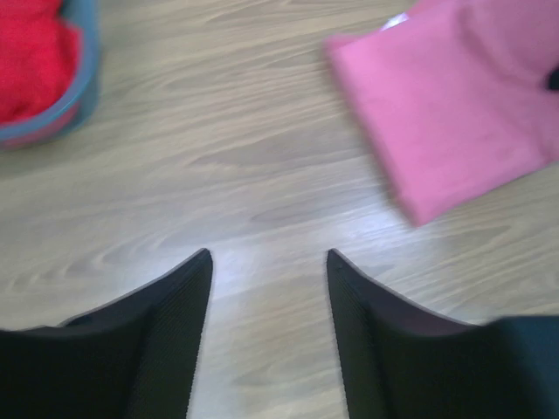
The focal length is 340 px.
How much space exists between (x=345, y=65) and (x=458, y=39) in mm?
132

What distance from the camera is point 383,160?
35.2cm

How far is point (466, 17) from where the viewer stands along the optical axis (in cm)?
38.1

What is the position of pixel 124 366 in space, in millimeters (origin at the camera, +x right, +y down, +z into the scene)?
(-31, 30, 68)

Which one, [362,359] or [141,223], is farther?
[141,223]

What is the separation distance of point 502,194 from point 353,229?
0.557 ft

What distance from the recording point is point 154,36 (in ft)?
1.258

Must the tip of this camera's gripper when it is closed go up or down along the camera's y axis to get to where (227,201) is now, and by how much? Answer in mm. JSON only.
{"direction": "up", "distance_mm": 32}

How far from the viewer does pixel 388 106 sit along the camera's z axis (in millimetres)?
355

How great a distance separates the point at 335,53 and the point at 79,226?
1.072ft

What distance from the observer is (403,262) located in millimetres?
349

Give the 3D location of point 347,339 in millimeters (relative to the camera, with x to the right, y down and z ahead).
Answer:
(20, 39, 105)

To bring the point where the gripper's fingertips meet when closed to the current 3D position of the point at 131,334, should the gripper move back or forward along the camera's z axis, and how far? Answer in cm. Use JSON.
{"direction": "back", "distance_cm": 7.8}

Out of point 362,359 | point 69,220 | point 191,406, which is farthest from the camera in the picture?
point 69,220

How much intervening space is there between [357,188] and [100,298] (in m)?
0.280

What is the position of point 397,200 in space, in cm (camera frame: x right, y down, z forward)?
(12.1, -1.4, 35.5)

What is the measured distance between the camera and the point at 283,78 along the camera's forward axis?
0.380 metres

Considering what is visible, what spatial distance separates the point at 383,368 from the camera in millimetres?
68

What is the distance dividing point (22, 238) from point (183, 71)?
240mm

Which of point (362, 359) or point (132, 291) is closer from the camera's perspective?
point (362, 359)

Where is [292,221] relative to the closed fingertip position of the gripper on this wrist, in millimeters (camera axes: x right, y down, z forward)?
(17, -11, 202)

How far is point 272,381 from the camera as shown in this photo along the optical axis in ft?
1.062

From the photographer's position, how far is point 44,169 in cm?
35.1

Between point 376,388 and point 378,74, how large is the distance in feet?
1.173

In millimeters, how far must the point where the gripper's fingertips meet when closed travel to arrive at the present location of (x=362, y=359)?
72

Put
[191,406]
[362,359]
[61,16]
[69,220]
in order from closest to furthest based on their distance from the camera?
1. [362,359]
2. [191,406]
3. [69,220]
4. [61,16]
